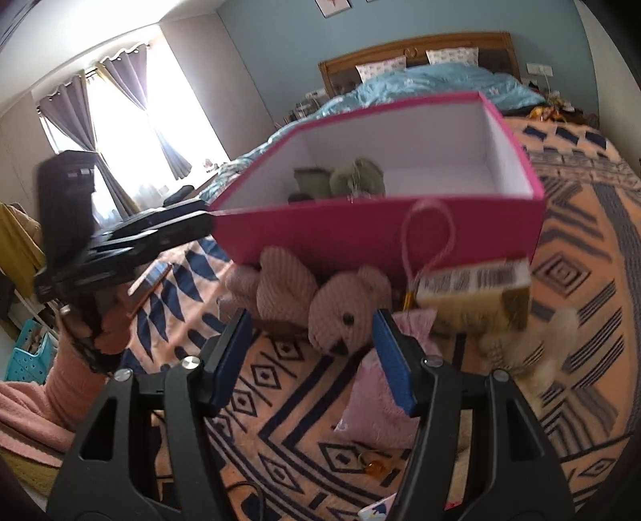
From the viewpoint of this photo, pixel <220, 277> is 32.5 centimeters away.
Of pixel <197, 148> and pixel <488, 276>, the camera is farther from pixel <197, 148>.
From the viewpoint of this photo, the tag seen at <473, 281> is 12.5 centimeters away.
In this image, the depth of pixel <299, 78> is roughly 207.4 centimeters.
